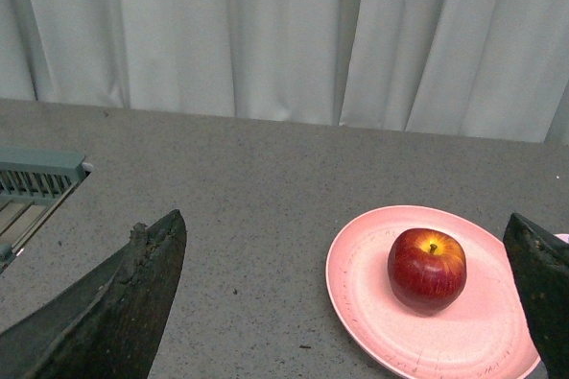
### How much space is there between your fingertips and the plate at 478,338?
13.9 inches.

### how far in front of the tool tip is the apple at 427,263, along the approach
7.2 inches.

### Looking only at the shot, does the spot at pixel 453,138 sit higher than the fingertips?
Yes.

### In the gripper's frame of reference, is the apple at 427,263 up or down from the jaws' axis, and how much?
Down: 8.0 inches.

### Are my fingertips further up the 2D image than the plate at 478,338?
Yes.

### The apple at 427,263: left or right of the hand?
Right.

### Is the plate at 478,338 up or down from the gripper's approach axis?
Down.

